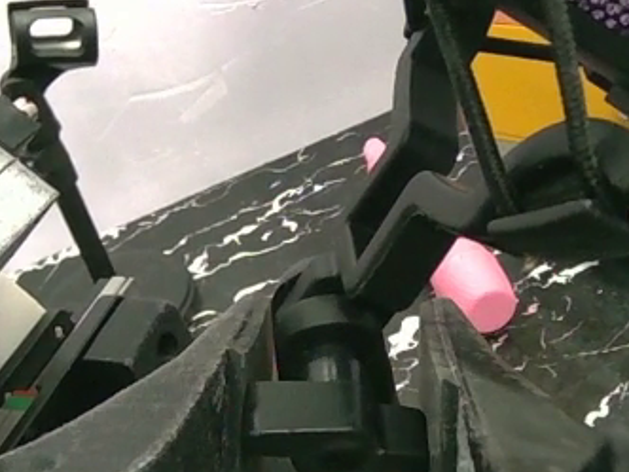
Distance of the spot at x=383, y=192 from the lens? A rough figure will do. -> About 13 cm
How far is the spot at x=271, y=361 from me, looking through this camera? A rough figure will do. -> About 14 cm
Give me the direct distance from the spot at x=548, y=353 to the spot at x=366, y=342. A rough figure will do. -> About 39 cm
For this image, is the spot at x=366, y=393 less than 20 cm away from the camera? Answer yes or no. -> Yes
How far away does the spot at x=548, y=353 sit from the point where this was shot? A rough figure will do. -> About 50 cm
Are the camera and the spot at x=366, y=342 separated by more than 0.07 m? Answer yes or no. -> Yes
